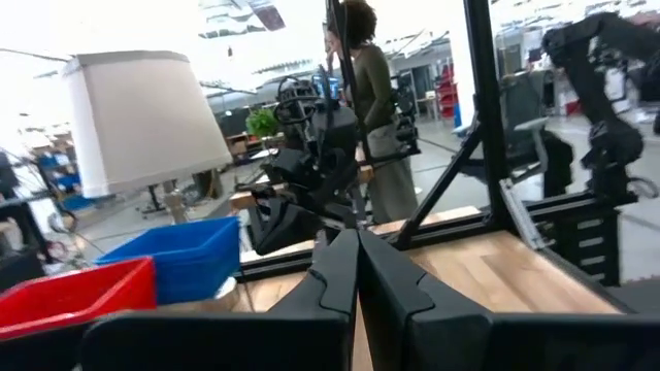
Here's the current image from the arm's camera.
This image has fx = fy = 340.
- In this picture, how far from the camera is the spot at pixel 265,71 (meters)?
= 4.549
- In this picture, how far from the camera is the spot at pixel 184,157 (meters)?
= 0.546
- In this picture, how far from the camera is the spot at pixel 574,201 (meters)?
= 0.743
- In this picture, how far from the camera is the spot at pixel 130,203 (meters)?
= 5.362
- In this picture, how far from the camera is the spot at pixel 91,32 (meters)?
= 4.005
